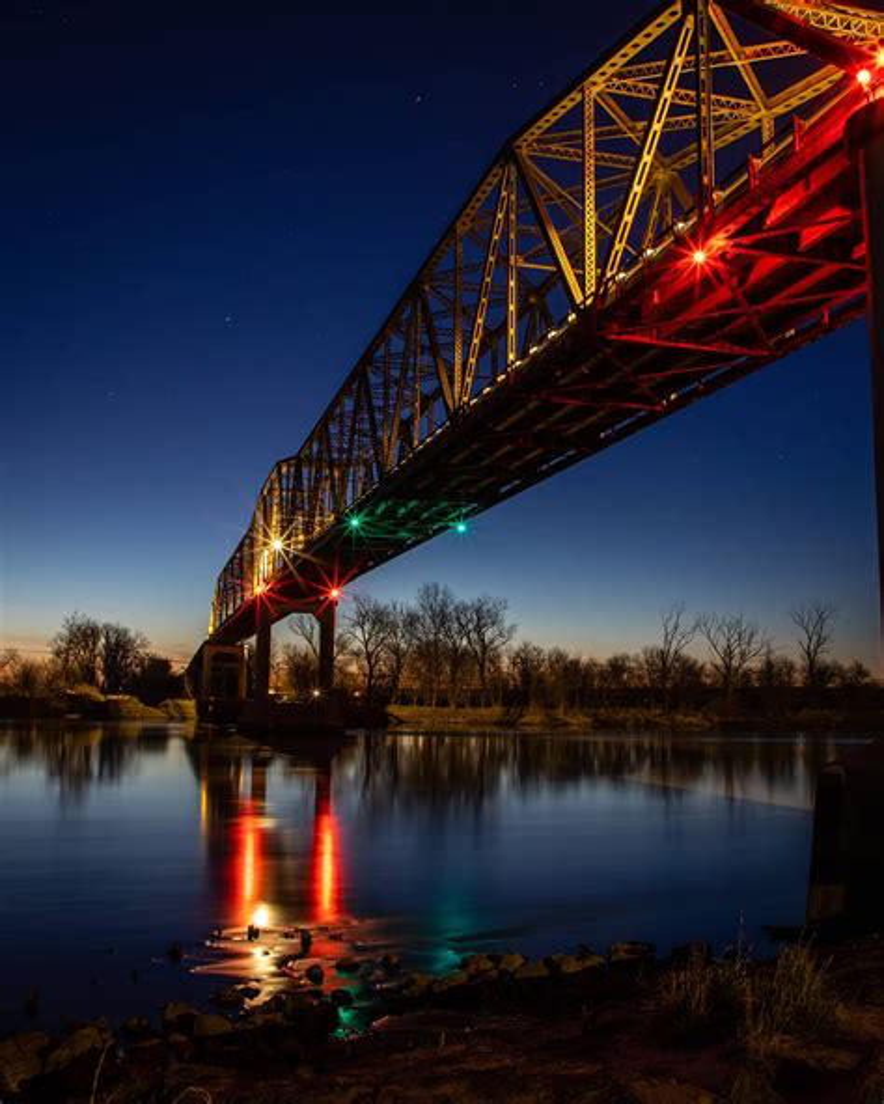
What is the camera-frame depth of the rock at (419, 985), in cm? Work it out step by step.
Edges: (405, 985), (434, 985)
Real size across the line of sight ≈ 27.7 cm
Apparent size = 434 − 405 = 29 px
Focal length ≈ 990 px
Distance from the camera = focal length × real size ÷ apparent size = 990 × 27.7 ÷ 29 = 945.6 cm
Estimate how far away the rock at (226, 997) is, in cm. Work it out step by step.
Edges: (210, 998), (245, 998)
Real size across the line of sight ≈ 32.4 cm
Apparent size = 245 − 210 = 35 px
Distance from the camera = focal length × real size ÷ apparent size = 990 × 32.4 ÷ 35 = 916.5 cm
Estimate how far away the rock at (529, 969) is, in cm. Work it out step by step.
Edges: (514, 973), (549, 972)
Real size across the line of sight ≈ 34.2 cm
Apparent size = √((549 − 514)² + (973 − 972)²) = 35 px
Distance from the camera = focal length × real size ÷ apparent size = 990 × 34.2 ÷ 35 = 967.4 cm
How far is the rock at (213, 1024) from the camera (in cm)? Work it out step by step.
Edges: (194, 1026), (232, 1026)
Real size across the line of sight ≈ 30.2 cm
Apparent size = 232 − 194 = 38 px
Distance from the camera = focal length × real size ÷ apparent size = 990 × 30.2 ÷ 38 = 786.8 cm
